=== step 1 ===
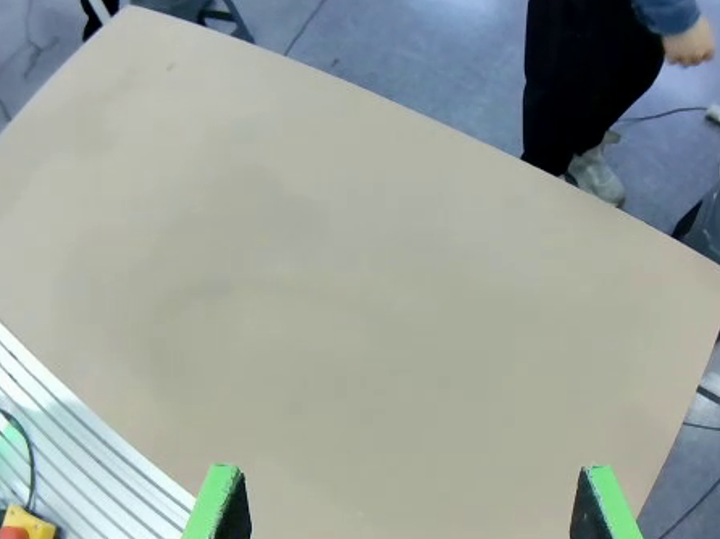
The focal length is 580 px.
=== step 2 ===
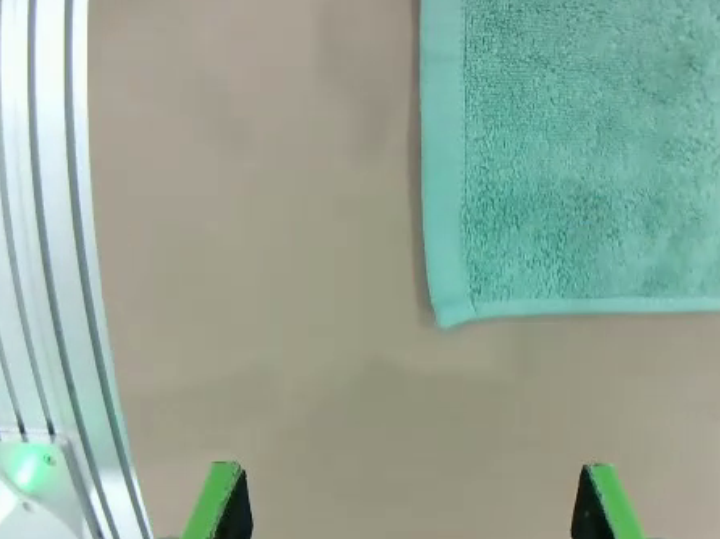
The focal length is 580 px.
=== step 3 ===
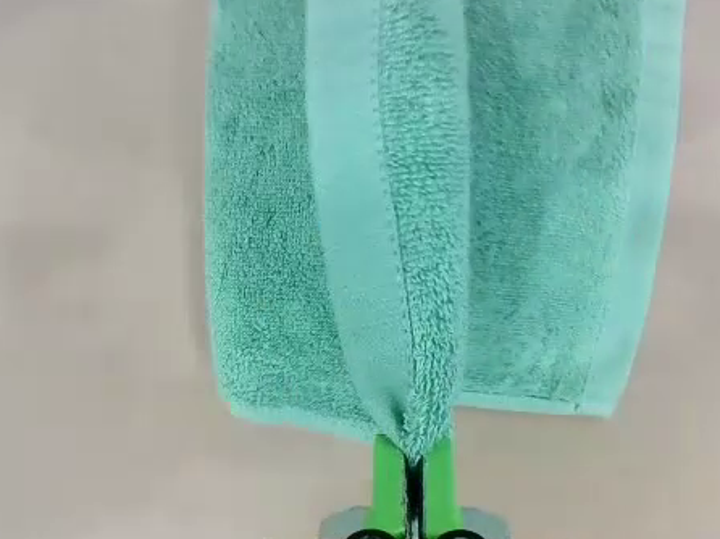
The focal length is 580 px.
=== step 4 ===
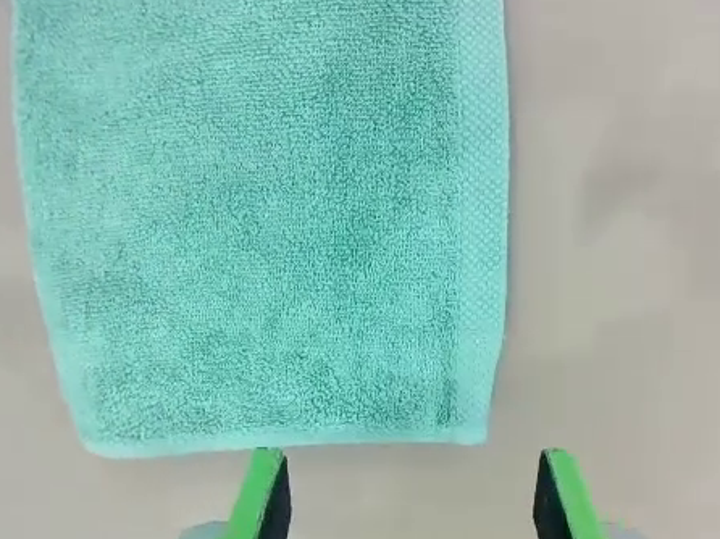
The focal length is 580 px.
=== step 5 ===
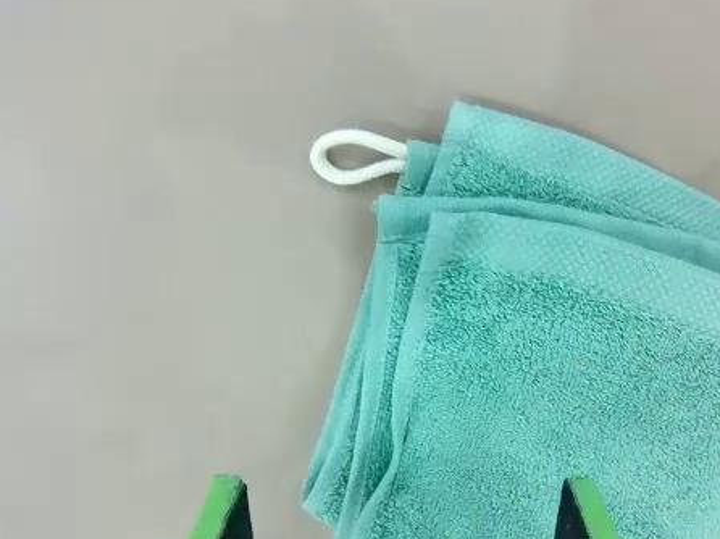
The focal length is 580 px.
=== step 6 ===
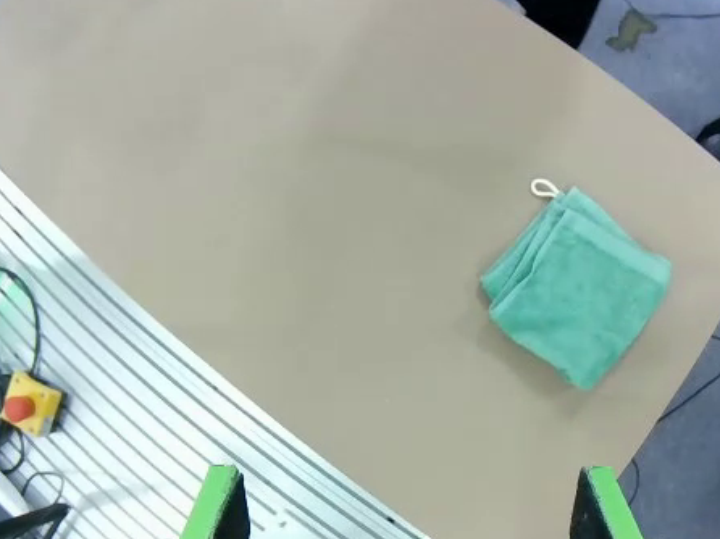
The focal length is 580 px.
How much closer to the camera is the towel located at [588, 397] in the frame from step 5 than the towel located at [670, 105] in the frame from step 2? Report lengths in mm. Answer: 33 millimetres
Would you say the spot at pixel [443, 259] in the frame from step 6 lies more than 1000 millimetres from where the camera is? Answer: No
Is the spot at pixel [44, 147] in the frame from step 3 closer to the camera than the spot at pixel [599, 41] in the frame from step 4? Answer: No
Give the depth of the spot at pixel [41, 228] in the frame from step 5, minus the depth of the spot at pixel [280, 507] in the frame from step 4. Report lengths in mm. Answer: 100 millimetres
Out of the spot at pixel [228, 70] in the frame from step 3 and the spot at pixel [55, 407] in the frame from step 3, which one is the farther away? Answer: The spot at pixel [55, 407] in the frame from step 3
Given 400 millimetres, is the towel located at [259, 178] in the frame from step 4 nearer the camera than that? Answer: Yes
